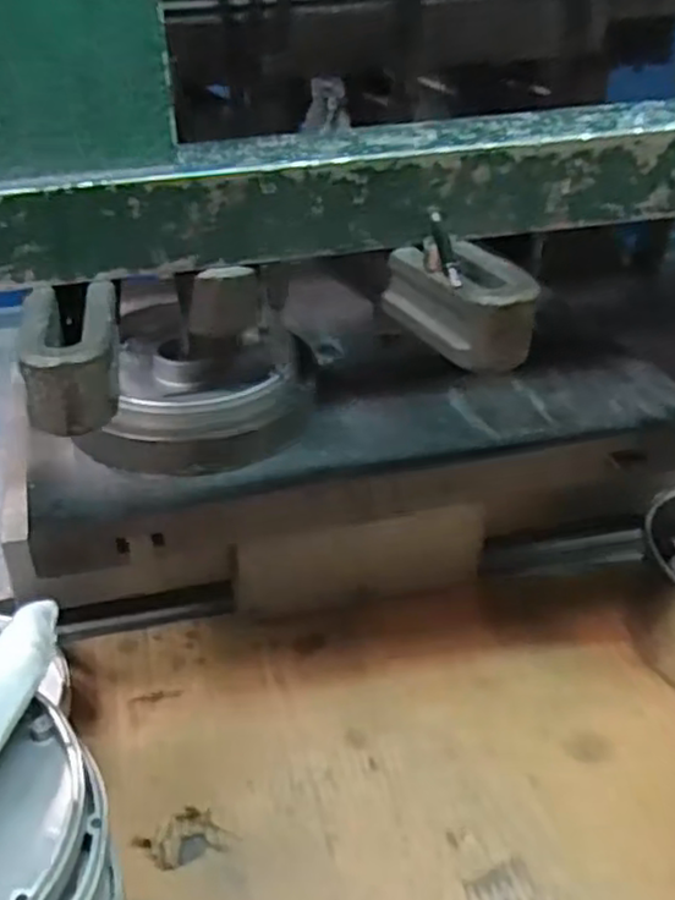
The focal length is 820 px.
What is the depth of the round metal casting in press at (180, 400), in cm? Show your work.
Endpoints: (72, 438), (294, 438)
Actual size ≈ 14.2 cm
Size in pixels = 294 - 72 = 222 px
Distance from the camera = focal length · actual size / size in pixels = 820 · 14.2 / 222 = 52.5 cm
